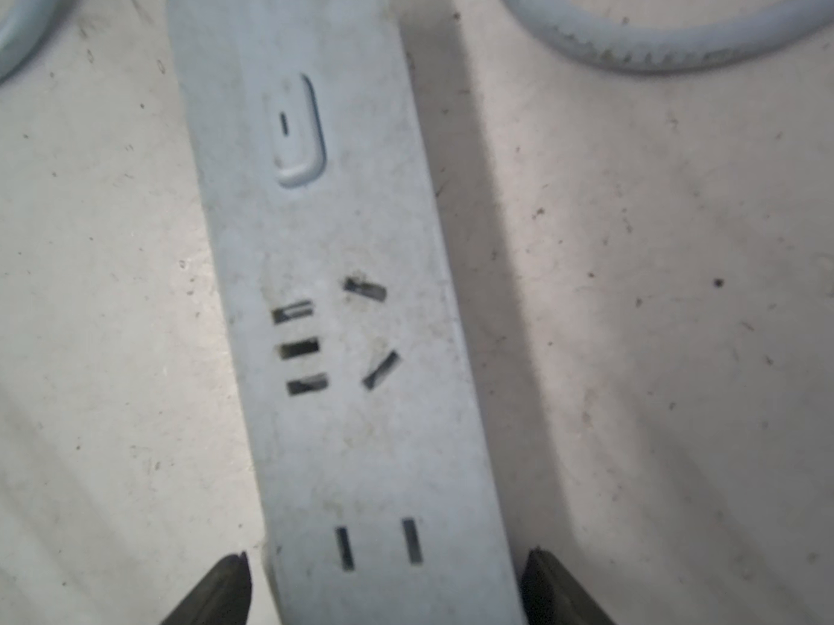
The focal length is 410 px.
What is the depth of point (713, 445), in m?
0.09
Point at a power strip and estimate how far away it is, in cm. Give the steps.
Position in the image: (397, 598)
Edge pixels: (237, 373), (460, 325)
Size in the image = √((460 − 237)² + (373 − 325)²) = 228 px
Physical size ≈ 4.4 cm
Distance from the camera = focal length × physical size / size in the image = 410 × 4.4 / 228 = 7.9 cm
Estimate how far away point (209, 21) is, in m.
0.08
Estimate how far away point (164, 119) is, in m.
0.11
